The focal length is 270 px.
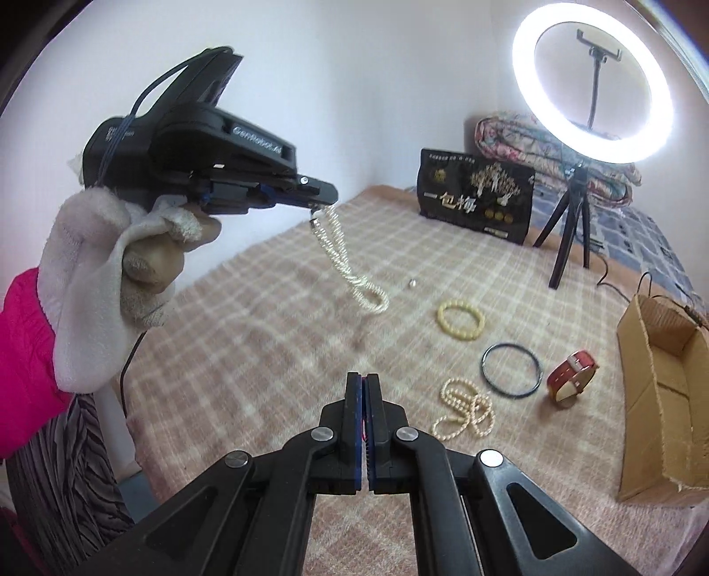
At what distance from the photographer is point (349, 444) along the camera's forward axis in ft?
0.244

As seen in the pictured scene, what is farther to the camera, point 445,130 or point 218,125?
point 445,130

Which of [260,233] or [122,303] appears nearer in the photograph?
[122,303]

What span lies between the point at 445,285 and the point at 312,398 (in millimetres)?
229

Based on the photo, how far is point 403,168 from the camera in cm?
74.9

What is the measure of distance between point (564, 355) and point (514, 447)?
138 mm

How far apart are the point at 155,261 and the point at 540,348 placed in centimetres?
35.1

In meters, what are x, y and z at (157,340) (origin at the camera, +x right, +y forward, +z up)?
(-0.296, 0.325, -0.048)

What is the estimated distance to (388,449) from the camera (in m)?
0.073

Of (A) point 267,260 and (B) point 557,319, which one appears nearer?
(B) point 557,319

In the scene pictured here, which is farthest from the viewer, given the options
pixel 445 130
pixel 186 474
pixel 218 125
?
pixel 445 130

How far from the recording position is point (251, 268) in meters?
0.437

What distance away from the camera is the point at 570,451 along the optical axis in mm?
163

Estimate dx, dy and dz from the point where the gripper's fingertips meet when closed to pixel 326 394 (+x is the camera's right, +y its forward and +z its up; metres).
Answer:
(-0.030, 0.122, -0.045)

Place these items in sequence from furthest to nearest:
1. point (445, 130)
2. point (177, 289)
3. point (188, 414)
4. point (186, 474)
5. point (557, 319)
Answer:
point (445, 130) → point (177, 289) → point (557, 319) → point (188, 414) → point (186, 474)

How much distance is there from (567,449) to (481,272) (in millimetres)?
277

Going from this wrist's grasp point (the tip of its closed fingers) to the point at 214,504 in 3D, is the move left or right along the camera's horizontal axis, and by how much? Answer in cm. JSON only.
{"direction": "left", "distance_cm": 3.5}

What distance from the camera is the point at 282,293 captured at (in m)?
0.377

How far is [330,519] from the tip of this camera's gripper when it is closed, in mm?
128

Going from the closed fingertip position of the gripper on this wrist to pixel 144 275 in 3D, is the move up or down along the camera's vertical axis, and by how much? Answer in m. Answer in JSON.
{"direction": "up", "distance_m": 0.053}

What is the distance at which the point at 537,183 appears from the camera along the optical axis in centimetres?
85.0

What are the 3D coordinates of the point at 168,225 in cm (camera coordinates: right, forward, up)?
(-9.7, 11.2, 4.3)

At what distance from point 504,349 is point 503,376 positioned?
0.038m

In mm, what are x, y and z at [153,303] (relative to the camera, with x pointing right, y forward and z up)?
(-109, 116, 2)

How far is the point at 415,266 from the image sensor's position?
401mm

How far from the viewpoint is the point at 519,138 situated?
797 millimetres

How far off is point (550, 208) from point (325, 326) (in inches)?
30.62
